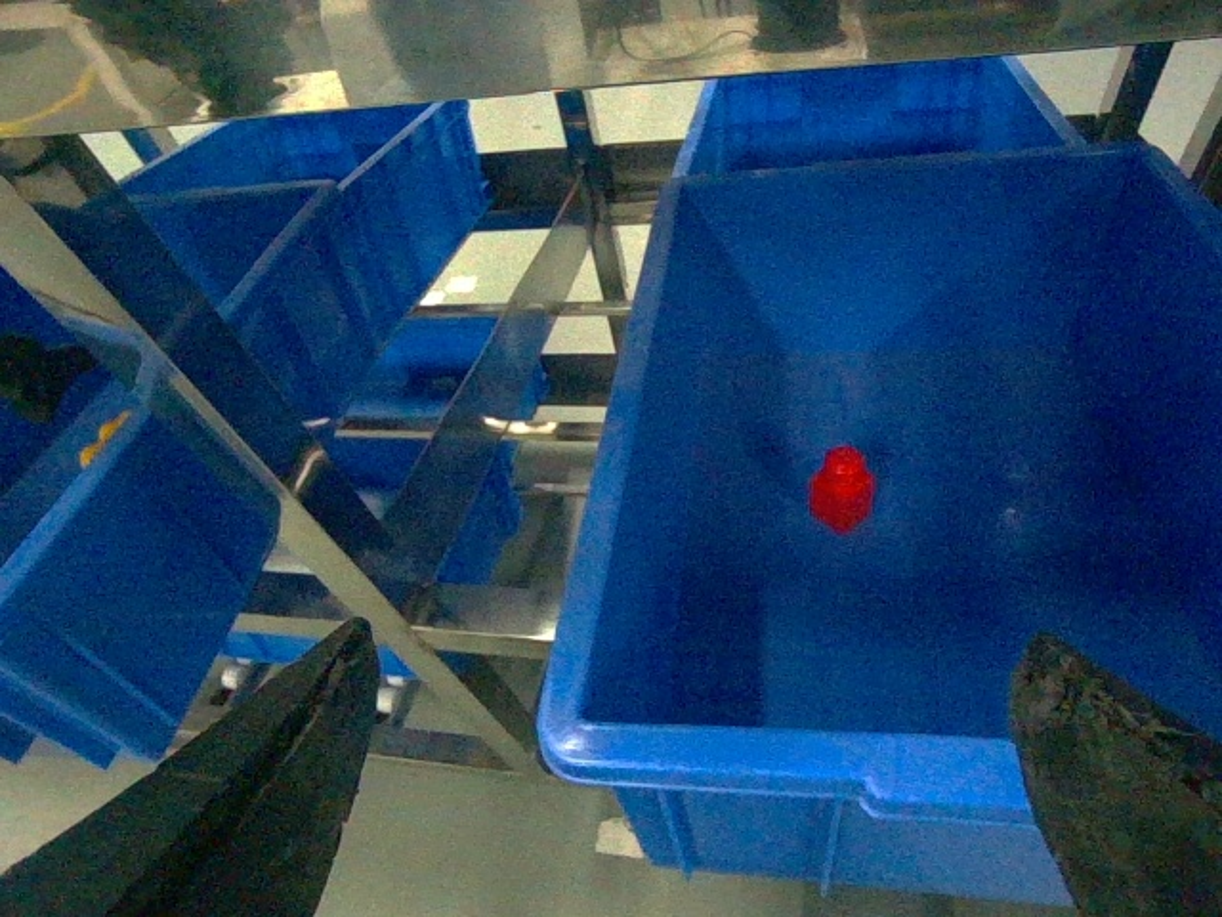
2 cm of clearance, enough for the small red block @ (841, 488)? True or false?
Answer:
False
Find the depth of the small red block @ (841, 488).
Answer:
51.4 cm
